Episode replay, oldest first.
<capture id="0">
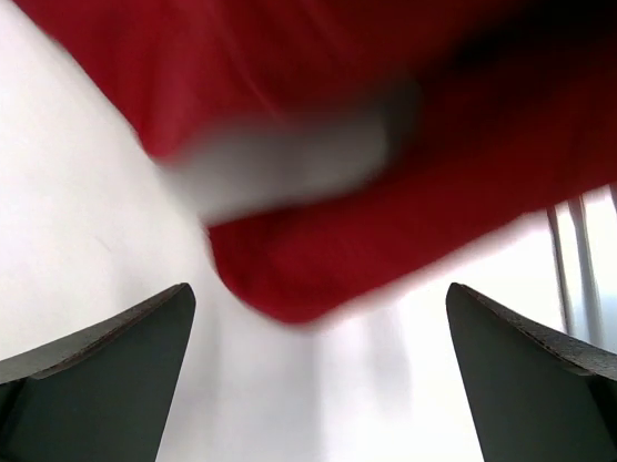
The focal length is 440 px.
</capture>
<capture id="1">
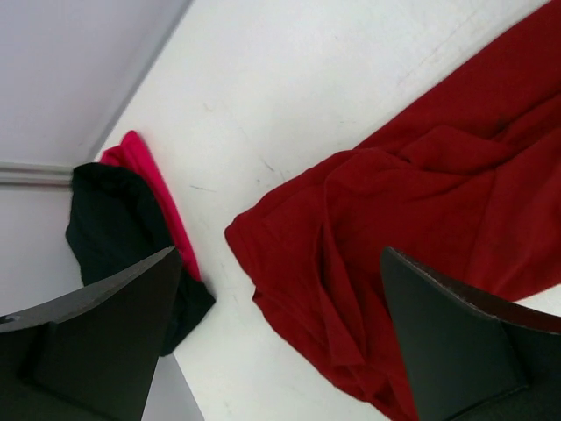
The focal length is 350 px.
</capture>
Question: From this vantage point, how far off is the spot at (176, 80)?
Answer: 41.6 cm

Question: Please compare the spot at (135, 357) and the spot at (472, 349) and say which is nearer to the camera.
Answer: The spot at (472, 349)

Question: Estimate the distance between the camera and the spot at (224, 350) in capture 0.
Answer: 22.9 cm

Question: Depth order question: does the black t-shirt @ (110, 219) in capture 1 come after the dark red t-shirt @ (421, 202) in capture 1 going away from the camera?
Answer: Yes

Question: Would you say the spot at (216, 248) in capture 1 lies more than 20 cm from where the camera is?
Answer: Yes

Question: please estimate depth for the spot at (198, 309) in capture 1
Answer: 38.1 cm

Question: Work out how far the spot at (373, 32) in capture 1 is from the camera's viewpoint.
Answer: 28.6 cm

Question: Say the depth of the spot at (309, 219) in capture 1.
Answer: 30.1 cm

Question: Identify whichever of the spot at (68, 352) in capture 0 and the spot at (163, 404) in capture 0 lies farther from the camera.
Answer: The spot at (163, 404) in capture 0

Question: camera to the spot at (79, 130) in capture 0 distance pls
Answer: 22.7 cm

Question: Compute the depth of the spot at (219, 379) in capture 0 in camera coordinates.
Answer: 22.7 cm

